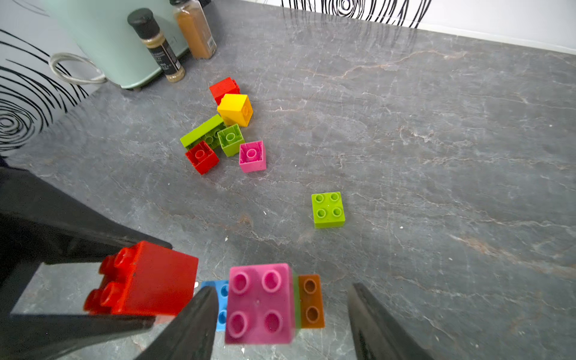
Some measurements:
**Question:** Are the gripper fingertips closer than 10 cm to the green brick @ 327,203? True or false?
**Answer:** false

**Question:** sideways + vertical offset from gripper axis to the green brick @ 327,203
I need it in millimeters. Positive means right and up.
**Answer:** [+47, -31]

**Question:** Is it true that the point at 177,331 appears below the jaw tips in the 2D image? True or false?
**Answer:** true

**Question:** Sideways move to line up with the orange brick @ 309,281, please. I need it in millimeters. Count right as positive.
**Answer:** +16

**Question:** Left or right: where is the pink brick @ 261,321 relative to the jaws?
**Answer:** left

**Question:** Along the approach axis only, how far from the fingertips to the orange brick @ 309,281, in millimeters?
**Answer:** 21

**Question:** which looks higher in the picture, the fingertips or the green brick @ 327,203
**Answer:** the green brick @ 327,203

